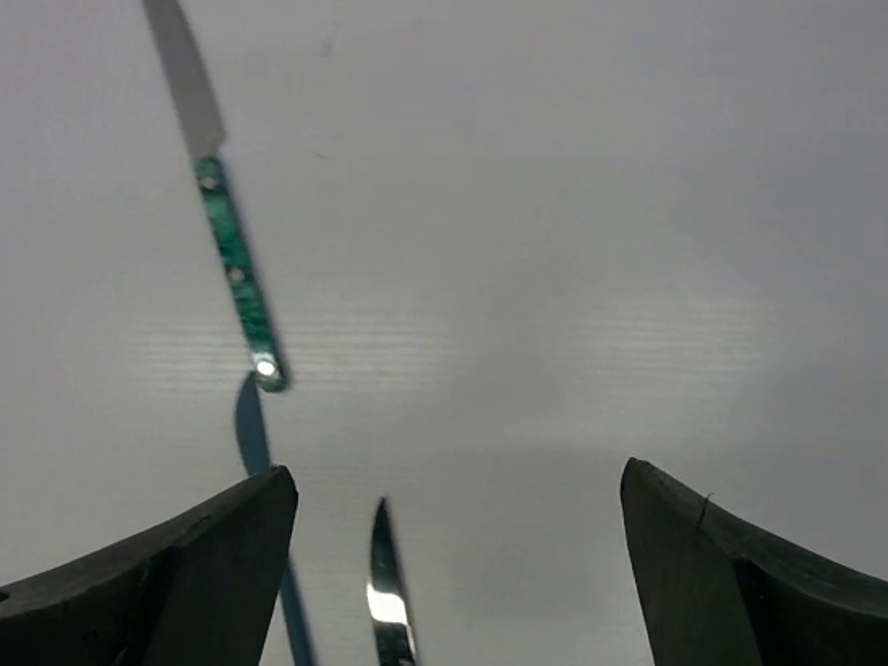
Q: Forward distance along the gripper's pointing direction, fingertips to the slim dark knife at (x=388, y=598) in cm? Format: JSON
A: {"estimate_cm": 3.8}
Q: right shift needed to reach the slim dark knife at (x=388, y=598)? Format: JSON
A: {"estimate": false}
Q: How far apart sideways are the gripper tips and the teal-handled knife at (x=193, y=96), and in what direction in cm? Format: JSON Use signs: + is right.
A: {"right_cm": -13.1}
